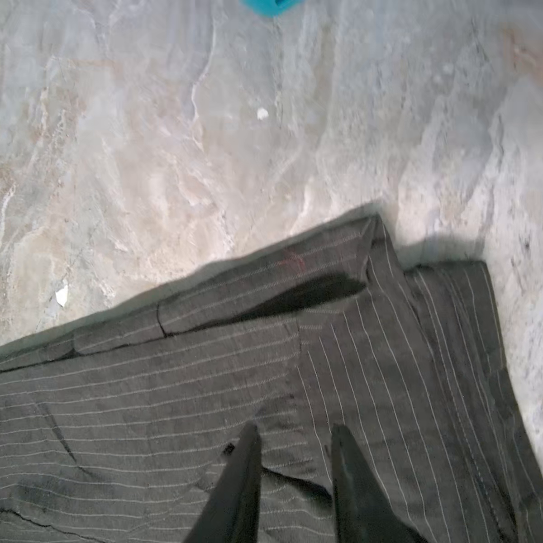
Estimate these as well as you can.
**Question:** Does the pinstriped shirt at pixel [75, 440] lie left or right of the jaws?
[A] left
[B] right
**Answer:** A

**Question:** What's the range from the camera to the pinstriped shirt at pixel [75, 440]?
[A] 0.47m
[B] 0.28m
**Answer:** B

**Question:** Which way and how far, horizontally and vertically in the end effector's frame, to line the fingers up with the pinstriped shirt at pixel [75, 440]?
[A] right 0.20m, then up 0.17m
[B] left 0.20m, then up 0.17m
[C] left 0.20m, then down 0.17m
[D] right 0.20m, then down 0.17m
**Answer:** C

